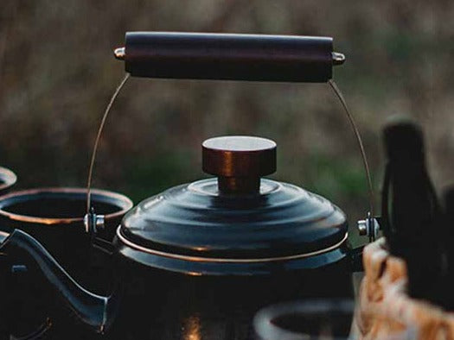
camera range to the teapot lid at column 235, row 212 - 106.0 centimeters
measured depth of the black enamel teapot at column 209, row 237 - 104.4 centimeters
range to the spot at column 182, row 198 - 108.2 centimeters
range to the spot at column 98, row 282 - 122.9 centimeters
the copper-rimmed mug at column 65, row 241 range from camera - 123.6 centimeters
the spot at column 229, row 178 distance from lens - 108.6 centimeters
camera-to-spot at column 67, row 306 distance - 110.5 centimeters
